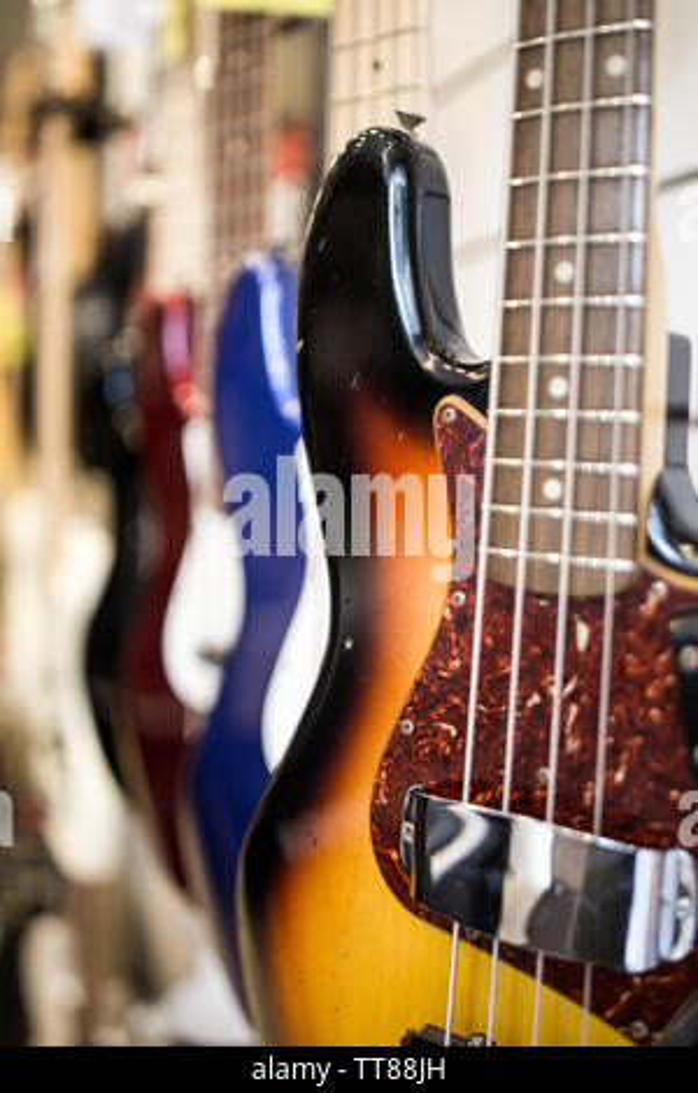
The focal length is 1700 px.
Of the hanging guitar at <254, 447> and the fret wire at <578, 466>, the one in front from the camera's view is the fret wire.
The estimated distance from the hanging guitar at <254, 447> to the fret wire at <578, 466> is 28.6 cm.
